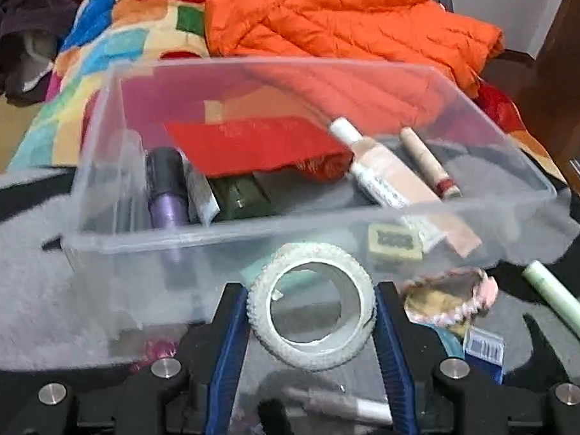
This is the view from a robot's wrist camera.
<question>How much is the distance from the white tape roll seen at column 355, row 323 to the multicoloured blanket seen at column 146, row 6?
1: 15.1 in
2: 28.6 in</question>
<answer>2</answer>
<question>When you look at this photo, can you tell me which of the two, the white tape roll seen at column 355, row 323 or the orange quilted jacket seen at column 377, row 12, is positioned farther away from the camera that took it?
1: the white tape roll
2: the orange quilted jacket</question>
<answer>2</answer>
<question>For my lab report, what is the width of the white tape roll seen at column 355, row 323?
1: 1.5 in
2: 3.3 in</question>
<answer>1</answer>
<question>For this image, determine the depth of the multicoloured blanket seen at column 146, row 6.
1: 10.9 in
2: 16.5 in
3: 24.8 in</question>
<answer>3</answer>
